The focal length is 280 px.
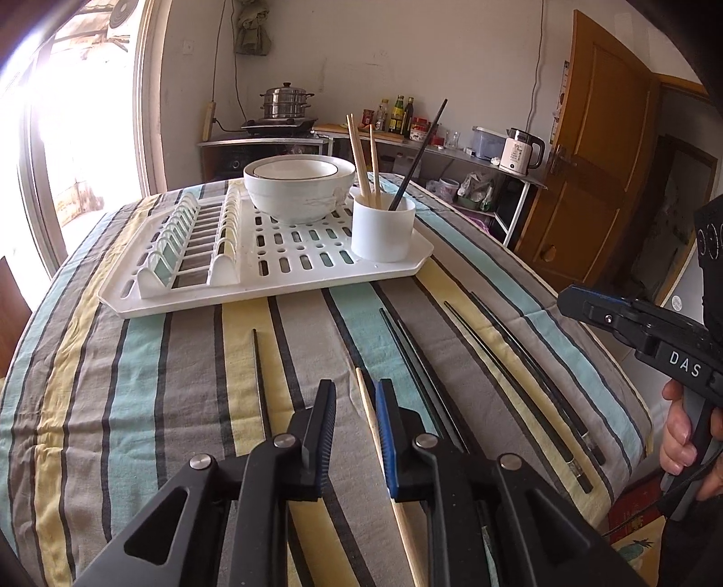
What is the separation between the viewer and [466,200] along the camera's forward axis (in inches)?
58.45

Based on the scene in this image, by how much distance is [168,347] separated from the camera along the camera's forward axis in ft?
0.636

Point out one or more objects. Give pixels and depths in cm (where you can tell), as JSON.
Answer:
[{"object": "wooden chopstick", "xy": [368, 406]}, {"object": "bowl", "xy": [298, 185], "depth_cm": 29.0}, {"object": "white utensil cup", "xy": [382, 230], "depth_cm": 27.3}, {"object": "white drying rack", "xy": [270, 267], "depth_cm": 27.9}]

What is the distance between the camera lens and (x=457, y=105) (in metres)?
1.226

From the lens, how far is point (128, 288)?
223mm

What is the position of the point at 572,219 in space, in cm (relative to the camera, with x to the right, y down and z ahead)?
(128.6, -57.9, 122.0)

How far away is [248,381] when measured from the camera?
18.6 centimetres

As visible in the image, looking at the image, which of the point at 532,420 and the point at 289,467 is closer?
the point at 289,467

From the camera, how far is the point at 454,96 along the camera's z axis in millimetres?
1192

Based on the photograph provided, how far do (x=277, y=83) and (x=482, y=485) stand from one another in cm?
198.6

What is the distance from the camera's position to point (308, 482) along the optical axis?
0.069 m

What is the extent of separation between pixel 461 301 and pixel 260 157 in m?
1.482

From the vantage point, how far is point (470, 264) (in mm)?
353

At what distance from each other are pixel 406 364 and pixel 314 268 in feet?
0.450

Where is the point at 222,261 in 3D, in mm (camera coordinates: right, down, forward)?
(-125, -51, 231)

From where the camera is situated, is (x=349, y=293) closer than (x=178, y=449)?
No

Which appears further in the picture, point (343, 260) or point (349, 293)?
point (343, 260)

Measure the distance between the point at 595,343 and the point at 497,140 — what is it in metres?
1.405
